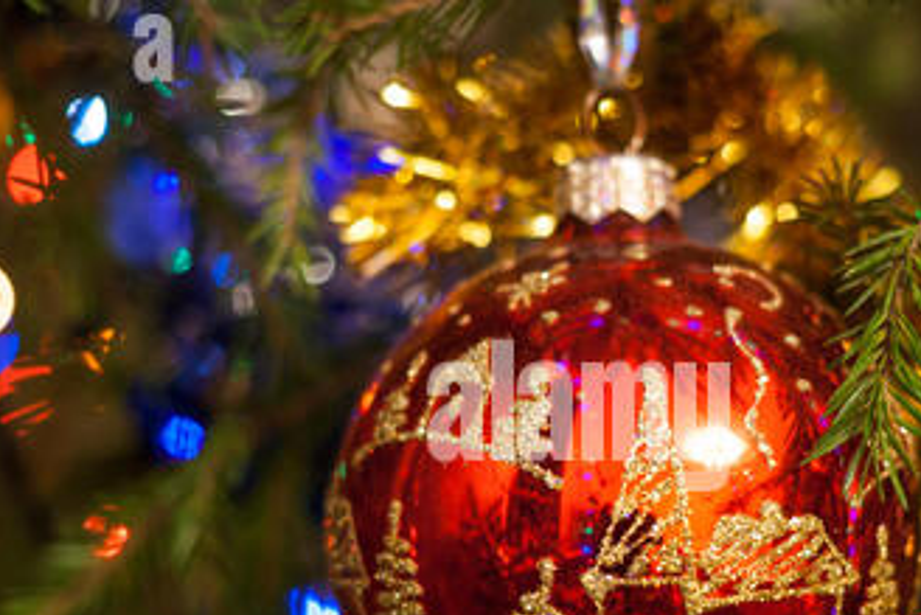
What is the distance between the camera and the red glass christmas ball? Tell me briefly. Roughly 15.5 cm.
